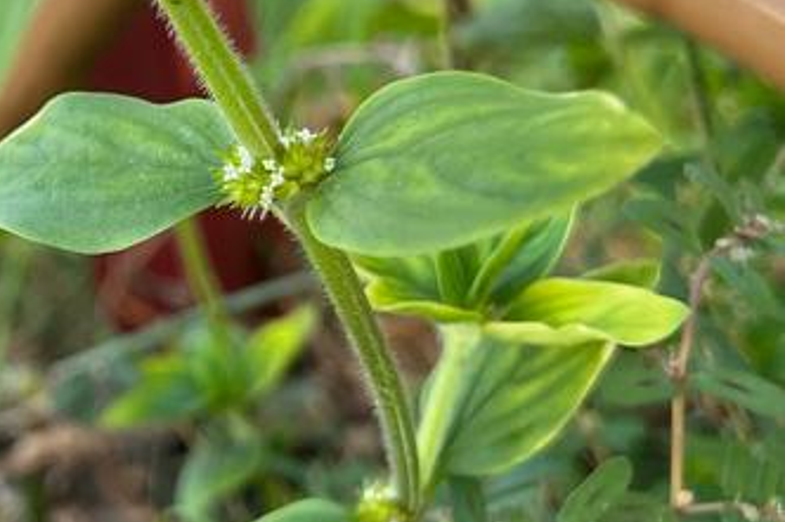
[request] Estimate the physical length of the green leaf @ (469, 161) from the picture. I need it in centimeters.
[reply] approx. 4.0 centimeters
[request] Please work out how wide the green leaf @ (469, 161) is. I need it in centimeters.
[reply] approx. 1.9 centimeters
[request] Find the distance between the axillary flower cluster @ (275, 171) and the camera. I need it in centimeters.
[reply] approx. 32.0 centimeters
